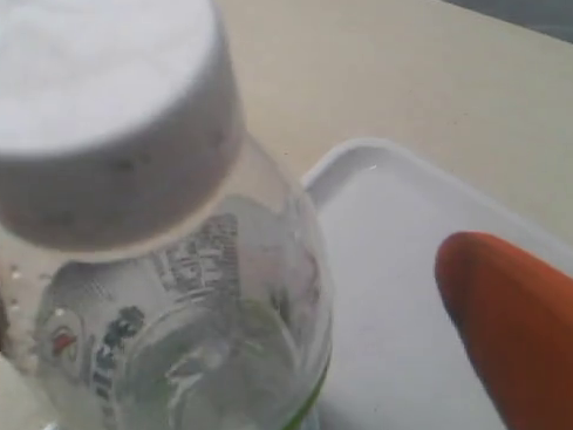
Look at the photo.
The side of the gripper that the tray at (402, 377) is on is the right.
